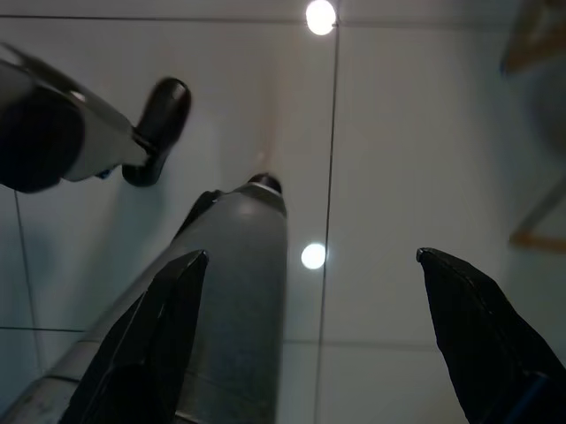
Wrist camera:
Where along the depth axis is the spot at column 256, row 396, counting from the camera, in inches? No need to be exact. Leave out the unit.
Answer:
5
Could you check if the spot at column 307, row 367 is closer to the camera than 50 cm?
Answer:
no
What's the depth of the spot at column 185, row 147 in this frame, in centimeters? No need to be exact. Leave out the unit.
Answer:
63
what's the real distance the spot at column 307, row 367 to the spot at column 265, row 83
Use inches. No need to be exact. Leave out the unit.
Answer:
21
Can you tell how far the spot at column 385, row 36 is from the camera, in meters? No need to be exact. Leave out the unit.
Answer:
0.59
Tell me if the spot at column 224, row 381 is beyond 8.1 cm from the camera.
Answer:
yes
